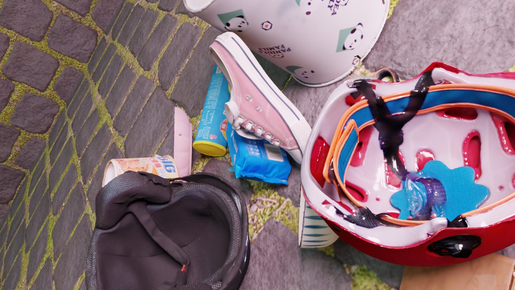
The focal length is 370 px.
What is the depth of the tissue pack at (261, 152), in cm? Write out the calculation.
Opposite edges: (226, 137), (291, 168)
Actual size across the line of sight ≈ 12.4 cm
Apparent size = √((291 − 226)² + (168 − 137)²) = 72 px
Depth = focal length × actual size ÷ apparent size = 370 × 12.4 ÷ 72 = 63.7 cm
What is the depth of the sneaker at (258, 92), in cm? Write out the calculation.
Opposite edges: (209, 49), (301, 164)
Actual size across the line of sight ≈ 22.1 cm
Apparent size = √((301 − 209)² + (164 − 49)²) = 147 px
Depth = focal length × actual size ÷ apparent size = 370 × 22.1 ÷ 147 = 55.6 cm
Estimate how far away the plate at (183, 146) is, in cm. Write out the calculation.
Opposite edges: (183, 109), (181, 177)
Actual size across the line of sight ≈ 14.9 cm
Apparent size = √((183 − 181)² + (177 − 109)²) = 68 px
Depth = focal length × actual size ÷ apparent size = 370 × 14.9 ÷ 68 = 81.1 cm
